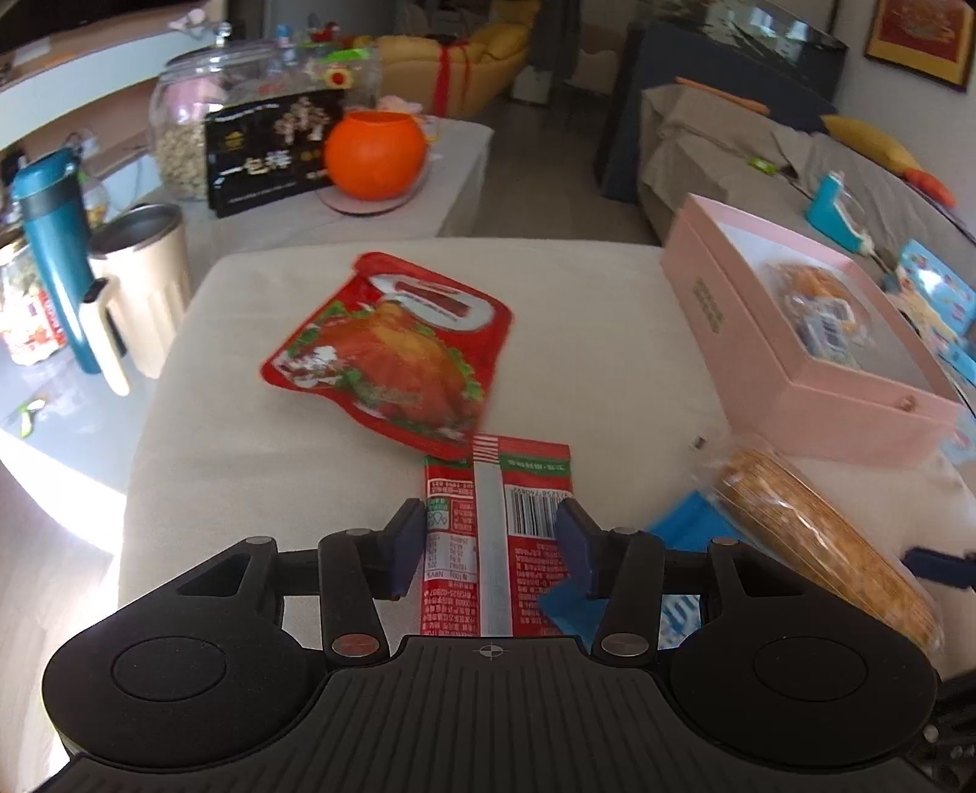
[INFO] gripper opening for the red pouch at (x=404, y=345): 93mm.
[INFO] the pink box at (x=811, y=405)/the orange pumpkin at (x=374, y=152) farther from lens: The orange pumpkin.
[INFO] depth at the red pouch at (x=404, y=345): 206mm.
